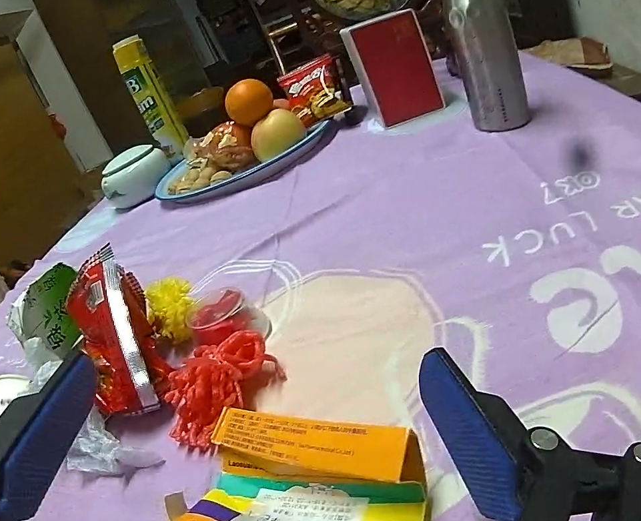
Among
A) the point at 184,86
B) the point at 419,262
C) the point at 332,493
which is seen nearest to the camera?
the point at 332,493

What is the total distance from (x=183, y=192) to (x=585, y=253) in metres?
0.513

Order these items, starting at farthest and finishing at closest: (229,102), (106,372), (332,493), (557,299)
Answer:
(229,102)
(106,372)
(557,299)
(332,493)

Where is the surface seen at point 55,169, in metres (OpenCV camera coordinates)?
(-1.692, -0.580, 2.201)

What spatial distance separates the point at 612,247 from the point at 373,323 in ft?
0.535

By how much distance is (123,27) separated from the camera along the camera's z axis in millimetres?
2159

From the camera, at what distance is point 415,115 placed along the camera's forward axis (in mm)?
527

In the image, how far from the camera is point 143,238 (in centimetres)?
52.8

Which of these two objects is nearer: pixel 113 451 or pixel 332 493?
pixel 332 493

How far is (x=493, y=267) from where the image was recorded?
24.6cm

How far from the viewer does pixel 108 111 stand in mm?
2230

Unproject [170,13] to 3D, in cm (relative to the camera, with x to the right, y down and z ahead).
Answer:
(-125.4, -218.1, 295.4)

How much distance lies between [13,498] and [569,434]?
0.191 meters

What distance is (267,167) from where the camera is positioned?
0.524 meters

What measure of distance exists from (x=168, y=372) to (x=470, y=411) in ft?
0.672

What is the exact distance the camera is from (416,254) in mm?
288

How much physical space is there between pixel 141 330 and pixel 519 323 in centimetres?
22.5

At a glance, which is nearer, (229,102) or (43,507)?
(43,507)

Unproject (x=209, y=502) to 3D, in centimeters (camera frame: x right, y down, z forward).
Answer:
(-4.7, 11.3, 16.1)

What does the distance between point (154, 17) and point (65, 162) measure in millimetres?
1396

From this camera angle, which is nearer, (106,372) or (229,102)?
(106,372)

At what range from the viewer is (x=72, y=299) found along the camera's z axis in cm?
25.6

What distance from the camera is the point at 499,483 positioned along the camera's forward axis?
0.239 feet
